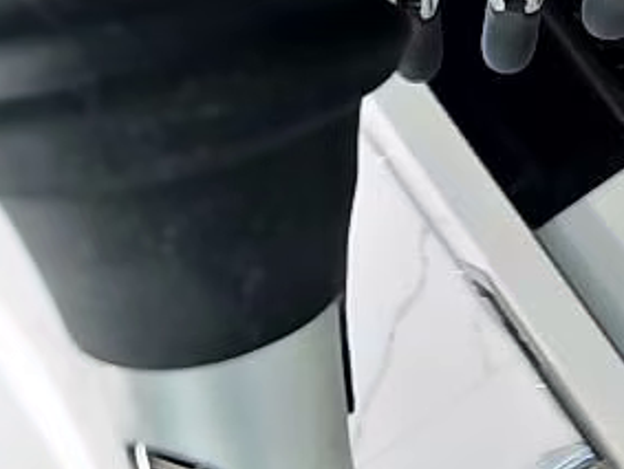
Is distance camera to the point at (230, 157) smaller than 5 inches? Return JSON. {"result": true}
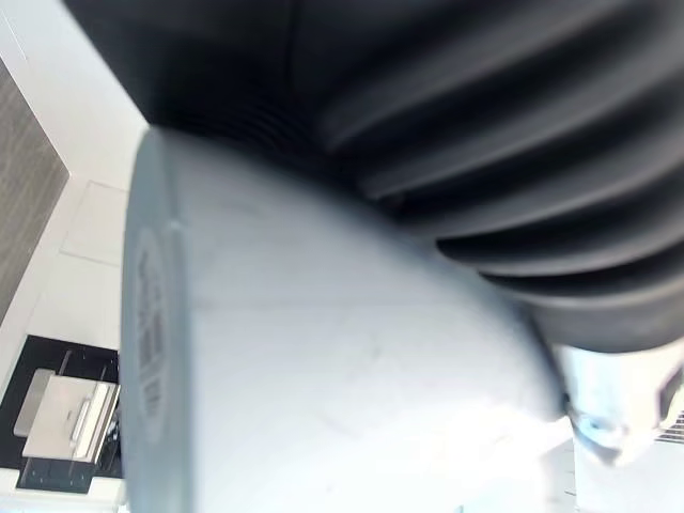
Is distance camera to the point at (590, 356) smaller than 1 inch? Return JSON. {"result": false}
